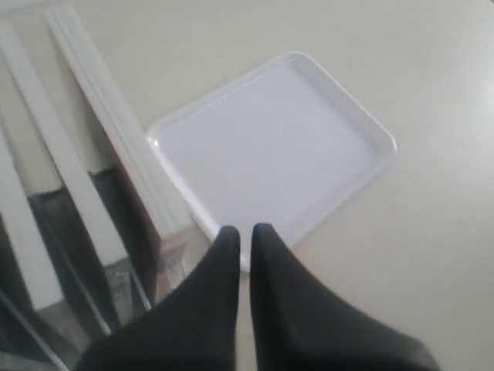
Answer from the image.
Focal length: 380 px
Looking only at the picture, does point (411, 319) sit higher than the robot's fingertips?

no

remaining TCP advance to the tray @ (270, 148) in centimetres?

32.1 centimetres

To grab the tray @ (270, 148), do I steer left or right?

right

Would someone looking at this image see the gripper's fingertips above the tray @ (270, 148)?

no

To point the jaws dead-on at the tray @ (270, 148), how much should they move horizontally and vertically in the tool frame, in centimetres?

right by 2.7 centimetres, down by 6.1 centimetres

